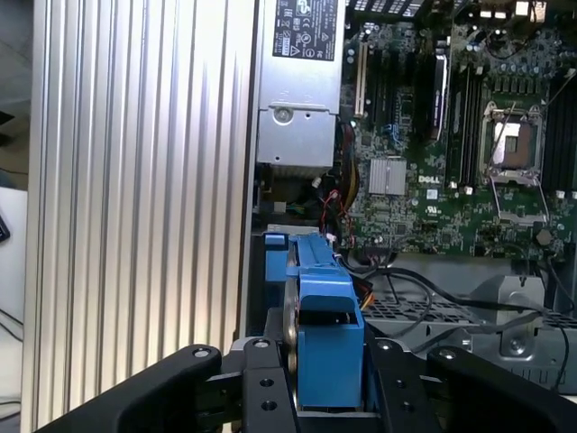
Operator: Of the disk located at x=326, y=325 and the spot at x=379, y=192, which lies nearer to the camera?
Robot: disk located at x=326, y=325
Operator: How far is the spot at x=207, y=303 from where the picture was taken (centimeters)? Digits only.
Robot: 46.4
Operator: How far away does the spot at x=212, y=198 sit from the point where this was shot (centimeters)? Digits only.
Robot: 45.9
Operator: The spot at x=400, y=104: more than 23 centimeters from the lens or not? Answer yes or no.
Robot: yes
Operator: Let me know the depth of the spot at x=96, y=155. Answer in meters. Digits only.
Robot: 0.450
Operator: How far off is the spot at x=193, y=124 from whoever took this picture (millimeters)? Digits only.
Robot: 453
